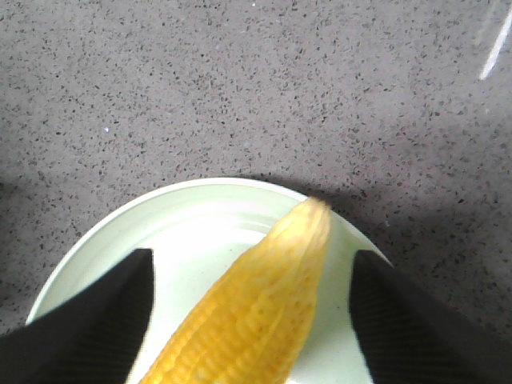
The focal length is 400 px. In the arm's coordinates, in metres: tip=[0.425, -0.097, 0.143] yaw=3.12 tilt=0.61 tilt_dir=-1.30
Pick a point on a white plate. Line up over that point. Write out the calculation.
White plate: pixel (198, 223)
Spot straight below the gripper: (267, 277)
Offset right in the picture ≈ -0.042 m
Offset up in the picture ≈ 0.023 m
Picture right, in the arm's axes = (cos(yaw), sin(yaw)) = (cos(3.12), sin(3.12)) = (-1.000, 0.022)
Picture up, in the arm's axes = (-sin(yaw), cos(yaw)) = (-0.022, -1.000)
Move = offset right × picture right + offset up × picture up = -0.042 × (-1.000, 0.022) + 0.023 × (-0.022, -1.000) = (0.041, -0.024) m
Goal = tip + move = (0.425, -0.097) + (0.041, -0.024) = (0.466, -0.121) m
Length of the move = √(0.041² + (-0.024)²) = 0.048 m
Lined up before moving (within 0.02 m)? 0.048 ≥ 0.02, so no
